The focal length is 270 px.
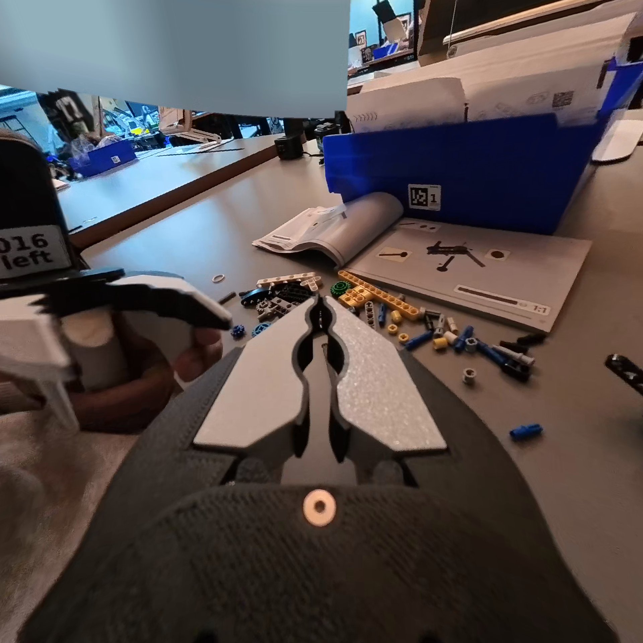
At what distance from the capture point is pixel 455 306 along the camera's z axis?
22.4 centimetres

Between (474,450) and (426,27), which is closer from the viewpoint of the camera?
(474,450)

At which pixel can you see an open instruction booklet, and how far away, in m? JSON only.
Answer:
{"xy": [452, 268], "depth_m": 0.255}

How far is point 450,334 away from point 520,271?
3.90 inches

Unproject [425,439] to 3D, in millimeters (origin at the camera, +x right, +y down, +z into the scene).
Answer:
(25, 29, 66)

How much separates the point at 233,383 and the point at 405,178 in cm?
32.8

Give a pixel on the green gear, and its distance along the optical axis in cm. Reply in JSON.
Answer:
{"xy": [339, 288], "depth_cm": 27.1}

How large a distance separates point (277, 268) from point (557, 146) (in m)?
0.285

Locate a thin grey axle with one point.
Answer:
(329,358)

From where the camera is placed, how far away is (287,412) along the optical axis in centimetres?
7.2

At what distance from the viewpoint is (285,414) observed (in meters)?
0.072

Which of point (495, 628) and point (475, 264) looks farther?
point (475, 264)

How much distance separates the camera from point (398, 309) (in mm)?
231

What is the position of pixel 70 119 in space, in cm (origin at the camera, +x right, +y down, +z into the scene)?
(-125.1, -100.6, 134.5)

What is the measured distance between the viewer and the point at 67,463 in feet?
0.527

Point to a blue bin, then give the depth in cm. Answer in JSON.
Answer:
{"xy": [470, 174], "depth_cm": 27.0}

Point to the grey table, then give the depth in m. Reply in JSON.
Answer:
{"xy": [215, 222], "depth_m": 0.523}

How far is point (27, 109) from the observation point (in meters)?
4.147

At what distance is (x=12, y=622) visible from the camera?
0.368 ft

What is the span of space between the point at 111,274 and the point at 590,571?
0.282 meters

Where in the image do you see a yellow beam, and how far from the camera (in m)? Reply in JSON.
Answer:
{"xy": [379, 295], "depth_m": 0.247}

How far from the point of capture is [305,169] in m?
0.647

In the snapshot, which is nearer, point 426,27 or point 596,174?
point 596,174
